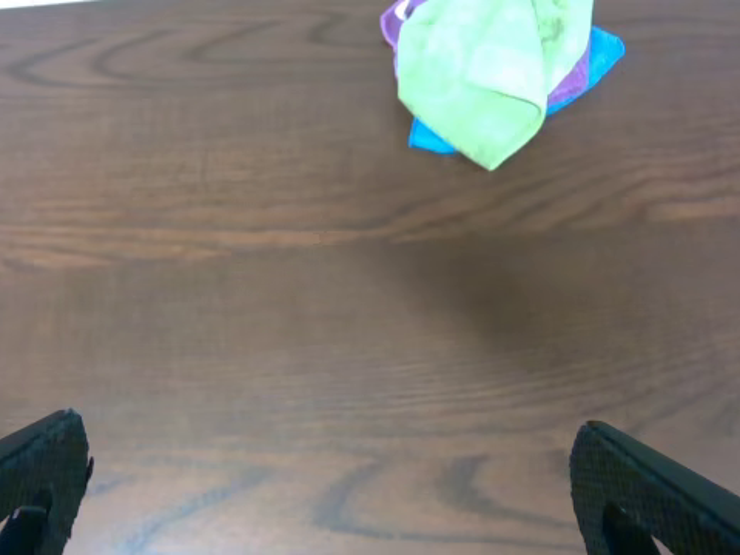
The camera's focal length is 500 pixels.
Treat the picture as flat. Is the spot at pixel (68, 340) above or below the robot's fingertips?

above

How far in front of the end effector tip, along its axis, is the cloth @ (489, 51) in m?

0.411 m

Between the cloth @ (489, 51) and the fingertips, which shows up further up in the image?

the cloth @ (489, 51)

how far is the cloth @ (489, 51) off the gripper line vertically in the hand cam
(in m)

up 0.069 m

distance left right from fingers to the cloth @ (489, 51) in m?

right 0.142 m

